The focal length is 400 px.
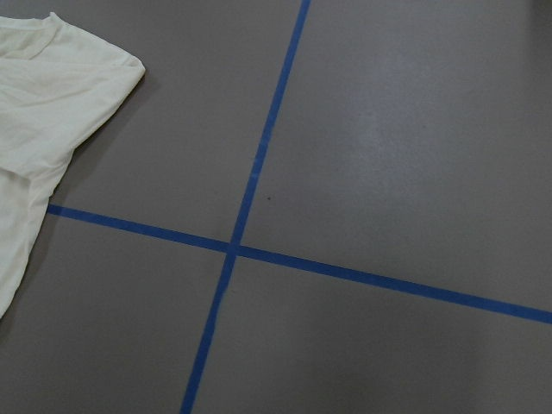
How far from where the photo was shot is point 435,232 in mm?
367

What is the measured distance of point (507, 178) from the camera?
0.379m

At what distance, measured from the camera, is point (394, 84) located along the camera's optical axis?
0.423m

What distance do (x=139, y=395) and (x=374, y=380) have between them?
0.658 feet

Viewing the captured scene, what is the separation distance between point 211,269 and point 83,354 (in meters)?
0.136

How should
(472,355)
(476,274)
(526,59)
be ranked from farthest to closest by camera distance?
(526,59) > (476,274) > (472,355)

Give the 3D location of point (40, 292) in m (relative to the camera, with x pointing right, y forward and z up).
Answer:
(-0.227, 0.381, -0.083)

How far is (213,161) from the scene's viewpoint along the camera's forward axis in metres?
0.412

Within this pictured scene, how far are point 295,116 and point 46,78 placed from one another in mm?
299

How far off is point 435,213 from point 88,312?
33.7 centimetres

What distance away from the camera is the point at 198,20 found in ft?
1.562

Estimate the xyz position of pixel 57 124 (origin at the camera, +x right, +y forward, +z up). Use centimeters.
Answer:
(-24.3, 44.0, 9.0)

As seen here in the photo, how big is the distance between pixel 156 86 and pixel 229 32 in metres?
0.107

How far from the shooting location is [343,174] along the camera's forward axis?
39.4 cm

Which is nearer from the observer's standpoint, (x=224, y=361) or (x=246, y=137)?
(x=224, y=361)

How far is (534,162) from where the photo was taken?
382mm

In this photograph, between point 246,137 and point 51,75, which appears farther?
point 51,75

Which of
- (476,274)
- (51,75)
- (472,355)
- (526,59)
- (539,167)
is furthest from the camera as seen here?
(51,75)

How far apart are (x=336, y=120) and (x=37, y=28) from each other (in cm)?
39.2

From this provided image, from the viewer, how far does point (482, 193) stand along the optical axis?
376 mm

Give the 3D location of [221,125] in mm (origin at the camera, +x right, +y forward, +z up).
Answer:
(-60, 425, 86)

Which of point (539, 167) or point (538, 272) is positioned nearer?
point (538, 272)

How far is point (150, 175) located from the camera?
0.413m
